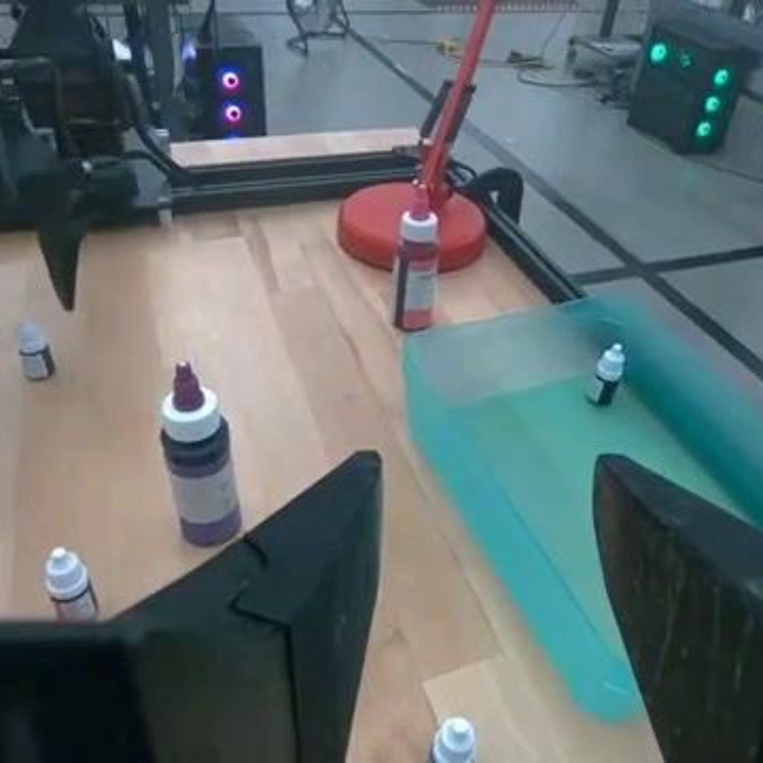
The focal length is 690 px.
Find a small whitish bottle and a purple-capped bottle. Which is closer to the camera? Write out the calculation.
Small whitish bottle: pixel (602, 388), depth ≈ 50.7 cm
Purple-capped bottle: pixel (198, 452), depth ≈ 35.0 cm
Compare the depths: 35.0 < 50.7
Closer to the camera: purple-capped bottle
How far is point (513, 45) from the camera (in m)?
4.389
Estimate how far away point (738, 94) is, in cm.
312.4
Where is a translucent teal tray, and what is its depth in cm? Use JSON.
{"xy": [513, 435], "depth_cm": 48.5}
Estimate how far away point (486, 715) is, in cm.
33.3
